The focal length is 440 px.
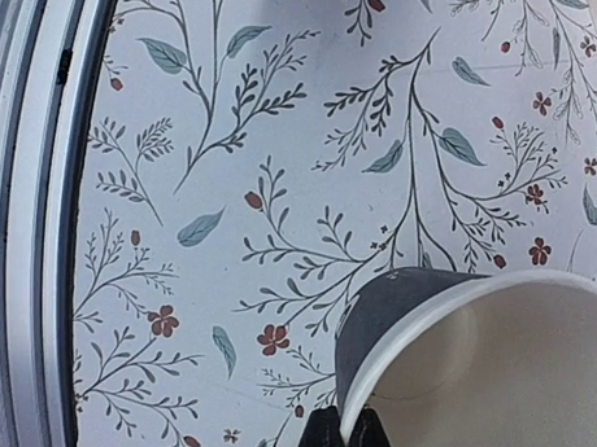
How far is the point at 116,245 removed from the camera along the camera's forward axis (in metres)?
0.24

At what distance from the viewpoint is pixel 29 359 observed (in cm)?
23.8

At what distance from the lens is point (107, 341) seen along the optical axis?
239mm

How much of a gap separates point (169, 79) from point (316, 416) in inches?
7.90

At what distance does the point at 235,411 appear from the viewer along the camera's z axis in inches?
9.63

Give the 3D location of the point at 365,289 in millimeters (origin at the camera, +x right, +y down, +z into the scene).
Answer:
(37, 37, 241)

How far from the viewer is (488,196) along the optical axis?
0.789ft

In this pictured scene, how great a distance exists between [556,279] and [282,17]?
203 mm

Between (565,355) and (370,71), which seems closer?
(565,355)

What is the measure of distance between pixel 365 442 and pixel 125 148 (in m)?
0.21

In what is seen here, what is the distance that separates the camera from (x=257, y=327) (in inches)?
9.50

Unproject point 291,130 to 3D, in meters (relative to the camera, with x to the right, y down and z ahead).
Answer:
(-0.004, -0.050, 0.234)

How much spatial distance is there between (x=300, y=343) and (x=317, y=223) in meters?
0.07

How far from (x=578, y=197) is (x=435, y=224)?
102 millimetres

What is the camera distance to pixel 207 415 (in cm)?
24.4

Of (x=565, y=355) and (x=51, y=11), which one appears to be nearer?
(x=565, y=355)

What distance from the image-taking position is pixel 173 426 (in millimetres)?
244

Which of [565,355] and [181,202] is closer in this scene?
[565,355]

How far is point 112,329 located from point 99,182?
85 millimetres

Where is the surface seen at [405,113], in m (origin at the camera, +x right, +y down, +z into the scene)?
(0.059, -0.061, 0.236)

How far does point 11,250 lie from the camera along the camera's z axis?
9.18 inches
